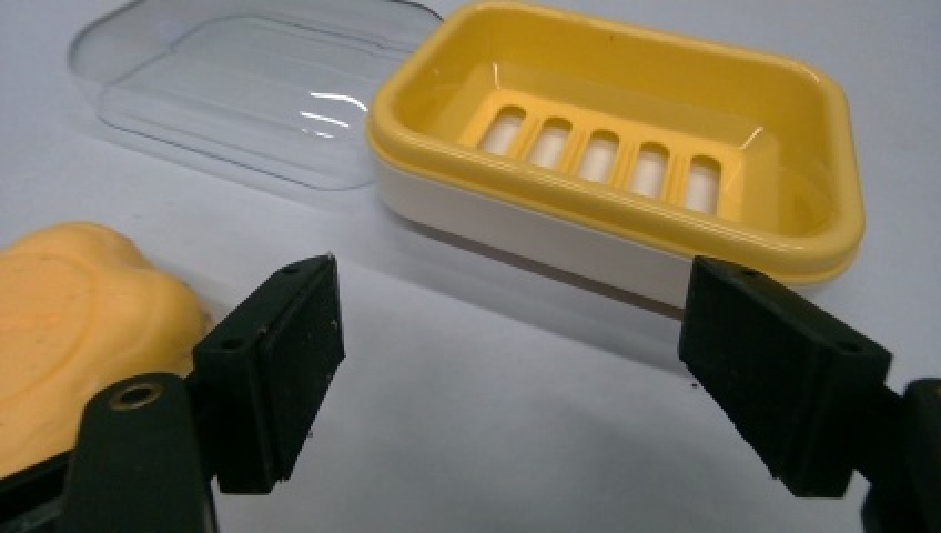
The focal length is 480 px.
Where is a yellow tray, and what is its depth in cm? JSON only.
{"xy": [658, 138], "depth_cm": 17.0}
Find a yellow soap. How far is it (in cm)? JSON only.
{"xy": [103, 320], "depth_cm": 9.3}
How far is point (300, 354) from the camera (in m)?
0.07
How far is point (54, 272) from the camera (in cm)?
9.8
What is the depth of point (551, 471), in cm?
11.1
